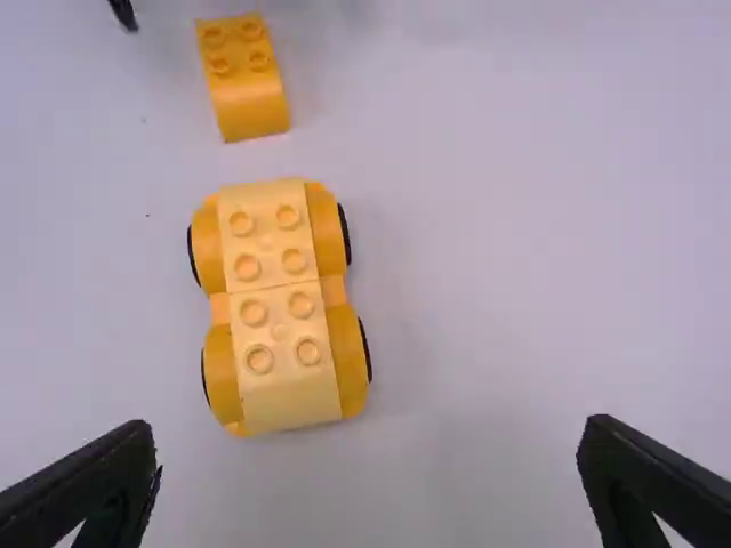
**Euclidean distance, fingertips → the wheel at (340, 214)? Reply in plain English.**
10.7 cm.

